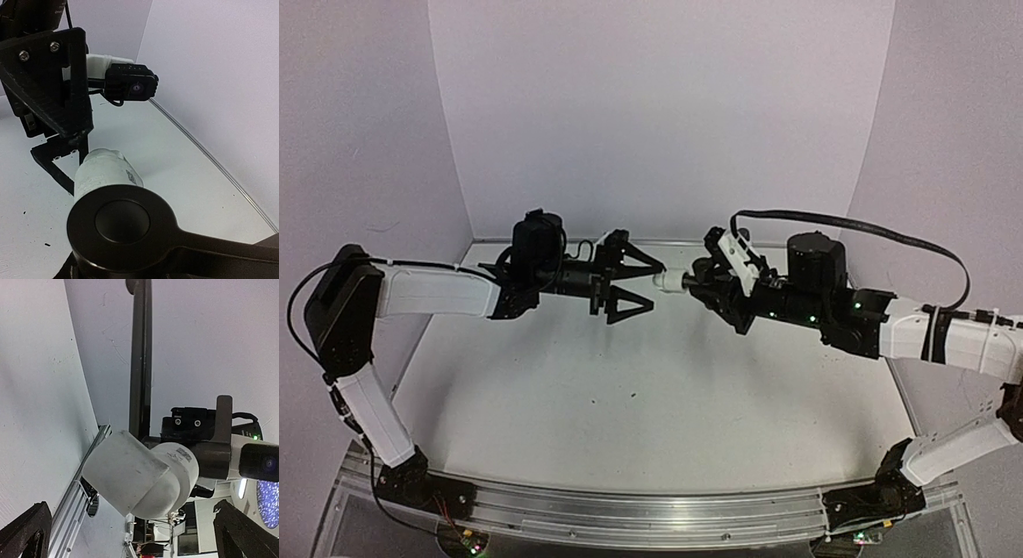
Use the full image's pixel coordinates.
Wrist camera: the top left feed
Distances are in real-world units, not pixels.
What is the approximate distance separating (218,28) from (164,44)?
23.7cm

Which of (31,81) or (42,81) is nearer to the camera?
(31,81)

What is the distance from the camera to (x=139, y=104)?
0.725 m

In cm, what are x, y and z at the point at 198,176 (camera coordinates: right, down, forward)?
(16.3, 10.0, 52.9)

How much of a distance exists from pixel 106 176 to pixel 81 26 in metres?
0.670

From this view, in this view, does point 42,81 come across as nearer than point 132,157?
Yes

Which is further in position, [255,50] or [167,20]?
[167,20]

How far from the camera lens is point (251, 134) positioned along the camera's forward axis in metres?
0.516

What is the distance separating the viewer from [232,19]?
0.465 metres

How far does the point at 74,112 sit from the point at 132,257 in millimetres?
79

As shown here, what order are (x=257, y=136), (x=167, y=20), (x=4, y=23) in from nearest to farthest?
(x=4, y=23), (x=257, y=136), (x=167, y=20)

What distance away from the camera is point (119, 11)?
63.6cm

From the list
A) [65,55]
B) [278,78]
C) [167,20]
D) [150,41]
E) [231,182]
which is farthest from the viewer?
[150,41]

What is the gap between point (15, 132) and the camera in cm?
45.8

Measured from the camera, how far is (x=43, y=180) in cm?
38.9

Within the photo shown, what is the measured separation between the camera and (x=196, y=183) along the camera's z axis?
505 mm

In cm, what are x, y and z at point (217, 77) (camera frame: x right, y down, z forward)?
(24.1, -19.0, 56.8)

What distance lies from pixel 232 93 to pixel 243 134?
0.396ft

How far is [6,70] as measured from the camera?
0.312ft

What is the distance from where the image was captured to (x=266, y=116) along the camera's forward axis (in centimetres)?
47.0

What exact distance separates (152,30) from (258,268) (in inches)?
32.82

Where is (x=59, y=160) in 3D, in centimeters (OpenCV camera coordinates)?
(-18.6, 4.9, 44.1)

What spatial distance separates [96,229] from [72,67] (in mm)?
98
